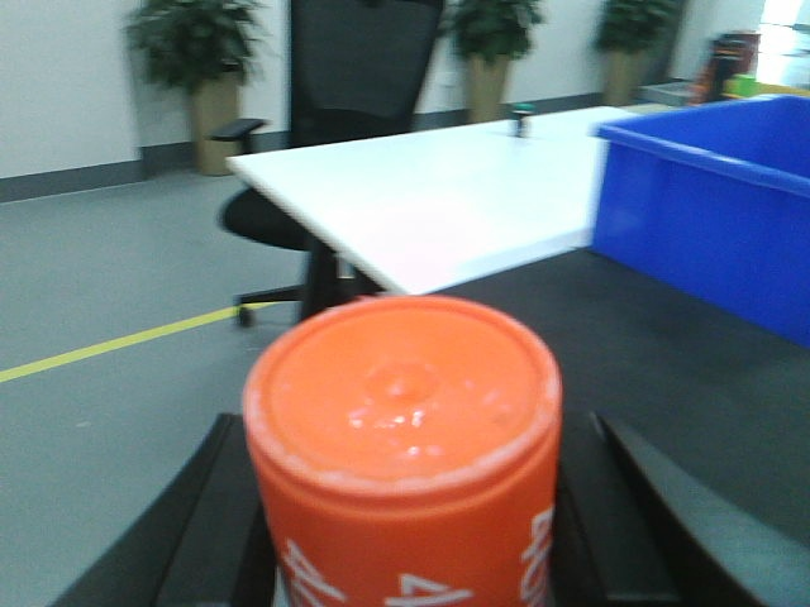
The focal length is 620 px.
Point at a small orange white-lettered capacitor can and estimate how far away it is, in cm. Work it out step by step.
Location: (403, 405)
Opposite edges: (248, 451), (560, 451)
Size in the image = 560 − 248 = 312 px
True size ≈ 4.5 cm
Distance from the camera = focal length × true size / size in the image = 620 × 4.5 / 312 = 8.9 cm
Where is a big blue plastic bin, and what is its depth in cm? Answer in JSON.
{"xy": [709, 204], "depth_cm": 70.7}
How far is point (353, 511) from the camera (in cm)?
7.6
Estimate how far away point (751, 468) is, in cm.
51.8
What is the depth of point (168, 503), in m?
0.088
